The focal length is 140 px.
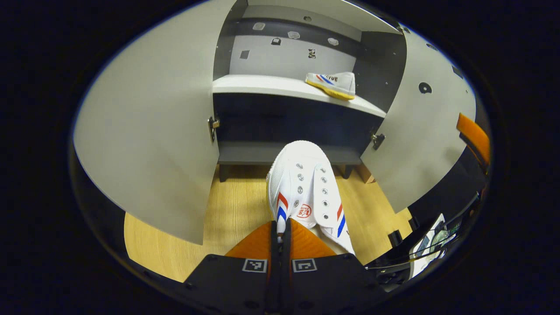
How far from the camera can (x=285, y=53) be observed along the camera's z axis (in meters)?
0.331

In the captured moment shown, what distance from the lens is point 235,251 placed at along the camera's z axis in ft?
0.209

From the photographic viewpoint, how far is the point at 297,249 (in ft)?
0.231

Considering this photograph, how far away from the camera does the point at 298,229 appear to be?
101 millimetres

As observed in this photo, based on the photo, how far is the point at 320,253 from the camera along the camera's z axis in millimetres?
62

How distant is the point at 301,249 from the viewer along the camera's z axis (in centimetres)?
7.0

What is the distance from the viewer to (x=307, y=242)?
0.257ft

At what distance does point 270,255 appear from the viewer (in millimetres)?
61
